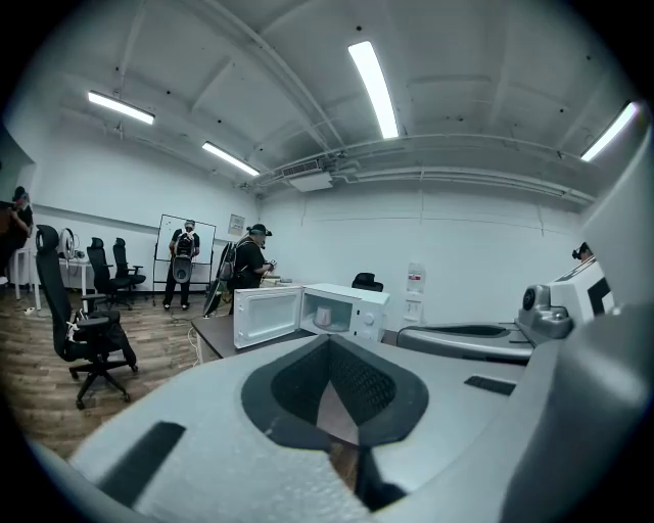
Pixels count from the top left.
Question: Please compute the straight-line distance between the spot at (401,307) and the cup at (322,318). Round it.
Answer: roughly 7 feet

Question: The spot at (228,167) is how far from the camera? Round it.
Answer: roughly 10 feet

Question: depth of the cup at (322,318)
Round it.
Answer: roughly 3 feet

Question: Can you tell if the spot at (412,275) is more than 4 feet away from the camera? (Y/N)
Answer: Y

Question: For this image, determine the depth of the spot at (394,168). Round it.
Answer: roughly 7 feet

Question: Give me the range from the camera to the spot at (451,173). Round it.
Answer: roughly 6 feet

